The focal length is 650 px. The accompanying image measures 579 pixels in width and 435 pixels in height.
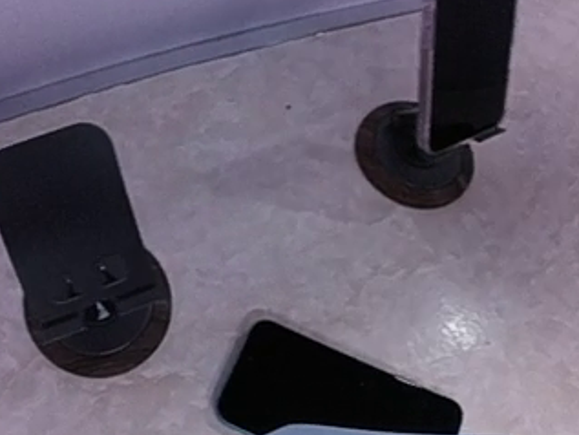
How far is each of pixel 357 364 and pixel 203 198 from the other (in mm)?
151

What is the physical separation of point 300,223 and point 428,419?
0.156m

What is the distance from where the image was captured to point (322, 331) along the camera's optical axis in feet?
1.342

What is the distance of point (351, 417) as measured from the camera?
1.235ft

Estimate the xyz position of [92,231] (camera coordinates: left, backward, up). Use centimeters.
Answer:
(10.0, -31.7, -0.7)

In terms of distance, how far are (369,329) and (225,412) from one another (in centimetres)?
11.0

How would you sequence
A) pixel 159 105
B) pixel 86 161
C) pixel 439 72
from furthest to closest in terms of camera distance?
pixel 159 105, pixel 439 72, pixel 86 161

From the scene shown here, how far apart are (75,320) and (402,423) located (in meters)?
0.202

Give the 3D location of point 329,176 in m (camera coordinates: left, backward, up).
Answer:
(-0.029, -0.464, 0.030)

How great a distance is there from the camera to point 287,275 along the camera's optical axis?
1.389 feet

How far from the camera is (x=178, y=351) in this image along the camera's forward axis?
15.26 inches

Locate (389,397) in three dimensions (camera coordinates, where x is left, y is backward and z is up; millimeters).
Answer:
(-60, -386, -111)

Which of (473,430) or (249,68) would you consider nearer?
(473,430)

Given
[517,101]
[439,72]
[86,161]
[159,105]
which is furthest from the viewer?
[517,101]

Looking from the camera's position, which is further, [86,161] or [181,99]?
[181,99]

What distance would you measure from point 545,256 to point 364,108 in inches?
7.16

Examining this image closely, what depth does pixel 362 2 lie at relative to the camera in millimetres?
563

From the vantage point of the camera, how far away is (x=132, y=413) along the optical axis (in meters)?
0.365

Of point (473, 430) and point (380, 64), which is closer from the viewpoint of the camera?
point (473, 430)

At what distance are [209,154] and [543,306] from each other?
0.265 meters

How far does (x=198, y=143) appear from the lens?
0.458m

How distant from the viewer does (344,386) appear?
15.16 inches

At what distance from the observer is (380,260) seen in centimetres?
43.9
